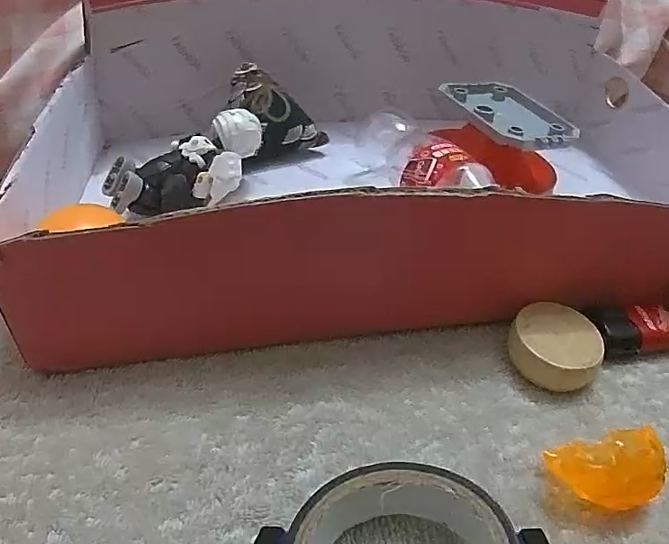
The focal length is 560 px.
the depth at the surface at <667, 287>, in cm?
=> 17.7 centimeters
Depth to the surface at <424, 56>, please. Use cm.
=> 27.6 centimeters
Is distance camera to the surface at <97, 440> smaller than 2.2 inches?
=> no
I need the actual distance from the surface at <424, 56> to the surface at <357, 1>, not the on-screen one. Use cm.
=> 4.8 centimeters
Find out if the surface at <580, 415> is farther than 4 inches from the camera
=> yes
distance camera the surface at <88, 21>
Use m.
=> 0.228 meters
